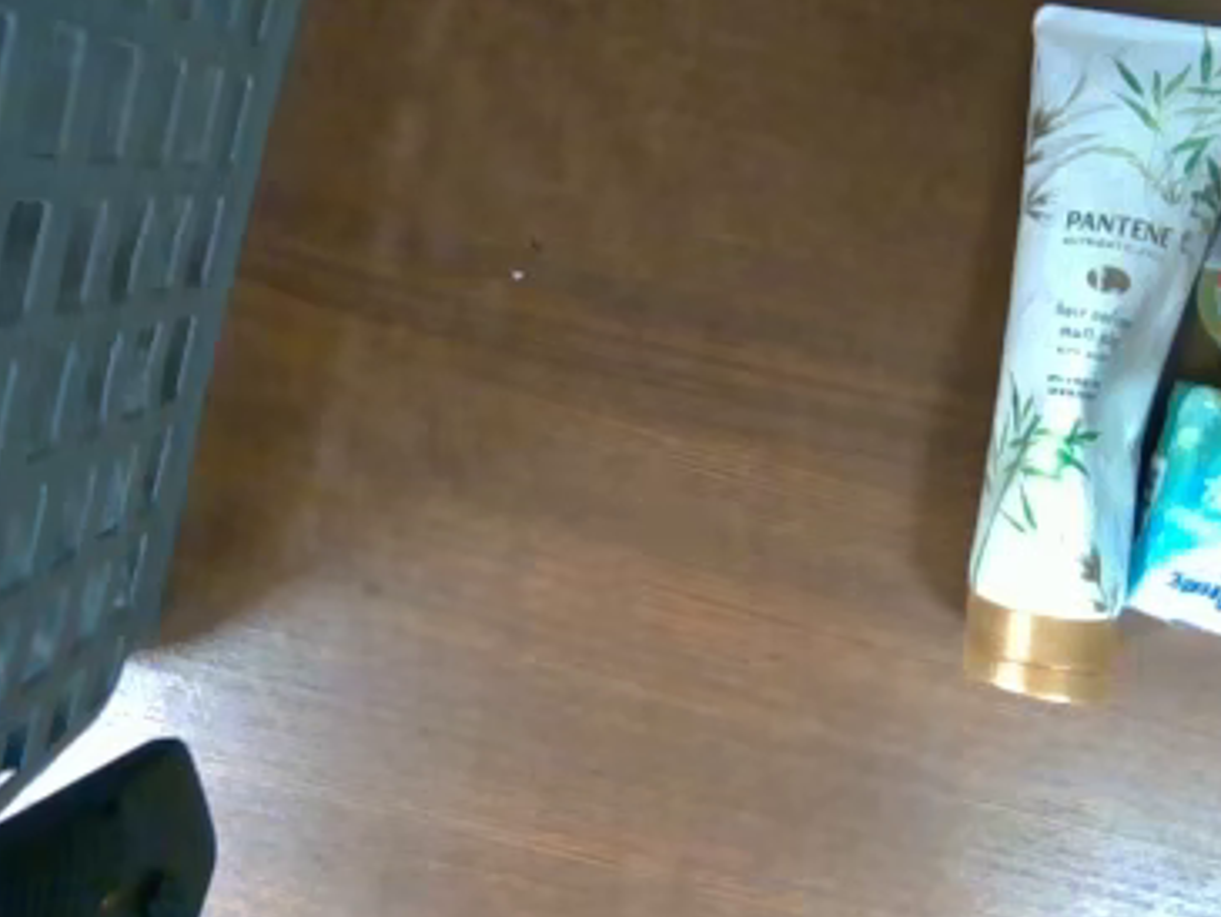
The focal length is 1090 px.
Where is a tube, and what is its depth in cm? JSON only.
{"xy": [1155, 88], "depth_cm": 32.6}
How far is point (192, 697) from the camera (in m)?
0.396
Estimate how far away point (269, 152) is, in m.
0.365
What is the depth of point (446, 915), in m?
0.405
